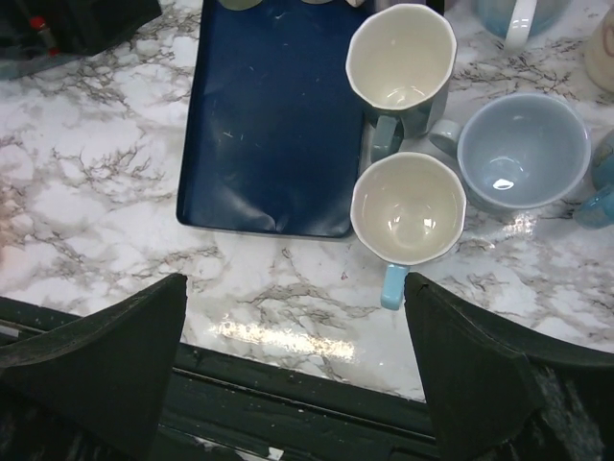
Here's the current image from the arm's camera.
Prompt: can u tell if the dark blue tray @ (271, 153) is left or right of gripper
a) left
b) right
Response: a

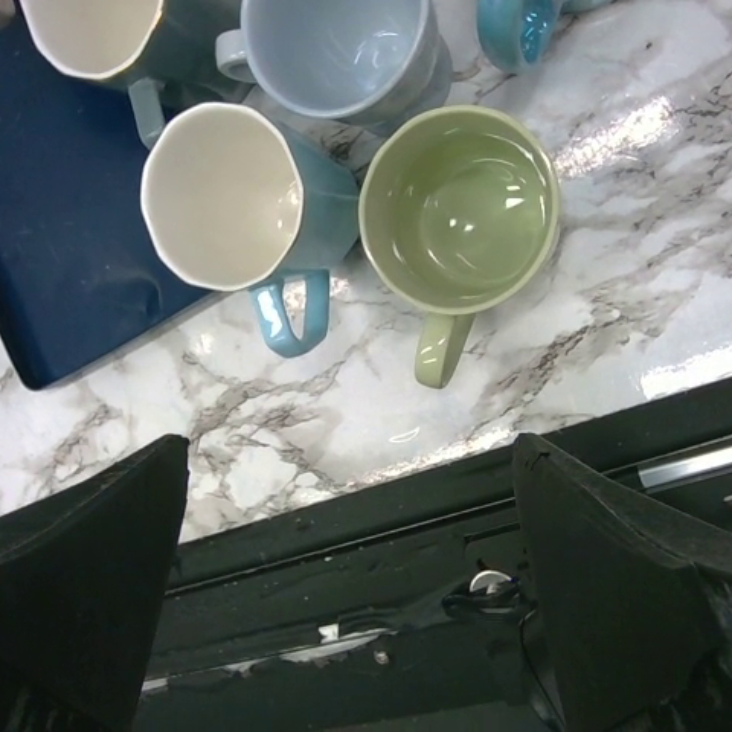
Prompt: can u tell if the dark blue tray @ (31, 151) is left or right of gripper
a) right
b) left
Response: b

